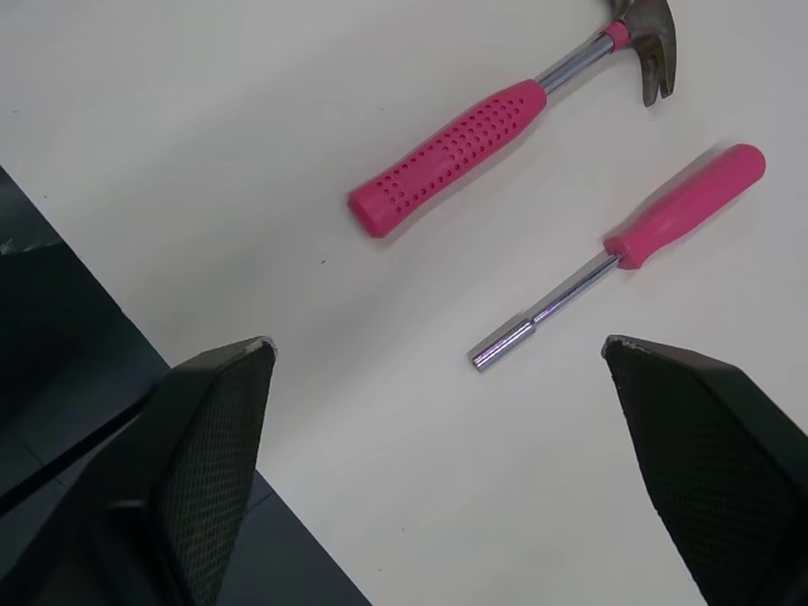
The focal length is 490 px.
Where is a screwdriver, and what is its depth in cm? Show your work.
Pixel: (691, 202)
Edges: (471, 360), (760, 153)
Size in the image = √((760 - 471)² + (360 - 153)²) = 355 px
True size ≈ 17.1 cm
Depth = focal length · true size / size in the image = 490 · 17.1 / 355 = 23.6 cm
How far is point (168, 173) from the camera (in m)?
0.207
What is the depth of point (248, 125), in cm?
21.2
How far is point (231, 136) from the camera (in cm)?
21.1
